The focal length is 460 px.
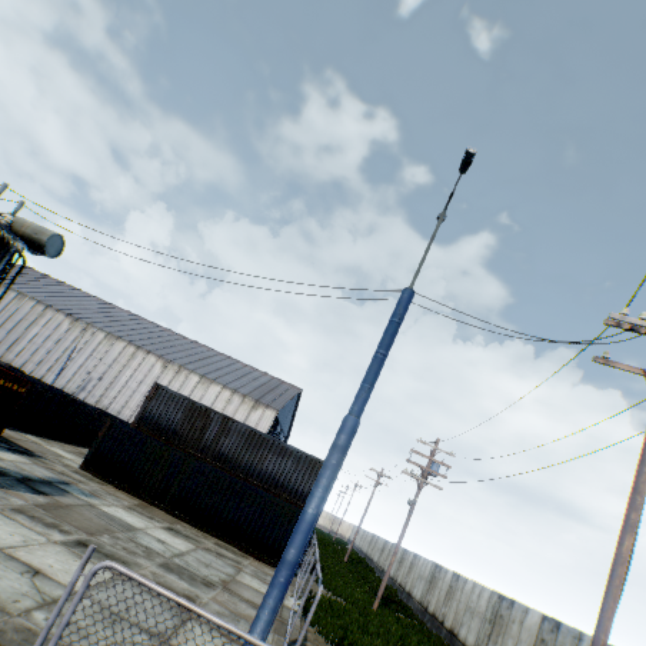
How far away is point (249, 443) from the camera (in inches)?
1012

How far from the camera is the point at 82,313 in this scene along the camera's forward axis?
190ft

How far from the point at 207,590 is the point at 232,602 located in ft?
2.59

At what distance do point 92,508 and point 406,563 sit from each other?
2987 centimetres

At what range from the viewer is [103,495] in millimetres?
18871

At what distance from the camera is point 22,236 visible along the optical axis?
13.5 meters

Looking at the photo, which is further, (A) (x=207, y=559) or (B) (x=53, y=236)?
(A) (x=207, y=559)

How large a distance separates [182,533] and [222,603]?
773 cm

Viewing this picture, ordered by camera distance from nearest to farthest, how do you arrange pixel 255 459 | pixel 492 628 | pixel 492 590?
pixel 492 628, pixel 492 590, pixel 255 459

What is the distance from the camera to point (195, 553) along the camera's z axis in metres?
16.2

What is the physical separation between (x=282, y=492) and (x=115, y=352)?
37040 millimetres

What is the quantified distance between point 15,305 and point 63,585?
58.0 m

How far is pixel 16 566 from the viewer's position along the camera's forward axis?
26.7ft

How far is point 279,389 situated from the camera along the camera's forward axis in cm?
5980

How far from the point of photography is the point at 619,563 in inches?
288

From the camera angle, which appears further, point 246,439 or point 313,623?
point 246,439

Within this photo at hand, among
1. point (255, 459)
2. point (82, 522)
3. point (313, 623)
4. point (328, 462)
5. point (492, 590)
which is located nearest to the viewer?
point (328, 462)

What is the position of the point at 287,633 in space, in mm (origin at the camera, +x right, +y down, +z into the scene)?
(-919, 8038, 10869)

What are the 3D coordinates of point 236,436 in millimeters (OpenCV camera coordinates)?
(-5113, 6773, 25853)

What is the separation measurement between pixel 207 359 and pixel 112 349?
39.4 ft

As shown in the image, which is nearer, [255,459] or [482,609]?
[482,609]

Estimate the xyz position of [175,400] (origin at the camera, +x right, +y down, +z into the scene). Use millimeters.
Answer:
(-8910, 4806, 26557)

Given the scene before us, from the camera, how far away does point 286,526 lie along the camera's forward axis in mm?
21725
